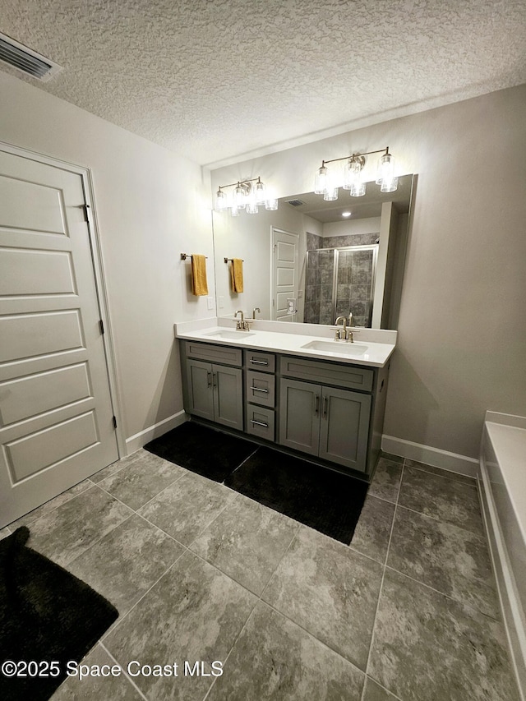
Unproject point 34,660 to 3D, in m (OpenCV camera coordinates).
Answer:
(-0.85, 1.15, 1.04)

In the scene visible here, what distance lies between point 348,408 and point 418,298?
0.95 meters

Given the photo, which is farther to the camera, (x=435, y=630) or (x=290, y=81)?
(x=290, y=81)

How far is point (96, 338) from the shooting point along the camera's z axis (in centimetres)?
197

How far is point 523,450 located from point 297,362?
1.39m

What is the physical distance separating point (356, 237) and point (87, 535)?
2.65m

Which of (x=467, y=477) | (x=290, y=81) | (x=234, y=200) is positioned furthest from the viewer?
(x=234, y=200)

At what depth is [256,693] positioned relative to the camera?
0.95 meters

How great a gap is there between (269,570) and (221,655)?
367 mm

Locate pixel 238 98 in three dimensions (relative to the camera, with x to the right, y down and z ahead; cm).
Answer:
(-15, -154, 169)

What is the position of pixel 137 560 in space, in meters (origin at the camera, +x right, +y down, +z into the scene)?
(-0.63, 1.06, 1.41)

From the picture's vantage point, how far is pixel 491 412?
6.15 ft

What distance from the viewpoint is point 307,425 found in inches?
81.0

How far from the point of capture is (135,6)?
3.66ft

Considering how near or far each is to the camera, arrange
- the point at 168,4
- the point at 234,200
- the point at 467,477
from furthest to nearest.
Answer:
the point at 234,200 → the point at 467,477 → the point at 168,4

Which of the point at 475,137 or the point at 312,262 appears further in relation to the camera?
the point at 312,262

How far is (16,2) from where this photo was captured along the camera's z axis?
1.08 m

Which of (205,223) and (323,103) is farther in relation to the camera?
(205,223)

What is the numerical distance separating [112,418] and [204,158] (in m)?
2.38

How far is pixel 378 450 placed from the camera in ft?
7.29

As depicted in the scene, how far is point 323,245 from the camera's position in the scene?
7.57 feet

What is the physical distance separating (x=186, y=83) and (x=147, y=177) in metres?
0.80

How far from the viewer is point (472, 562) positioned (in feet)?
4.56
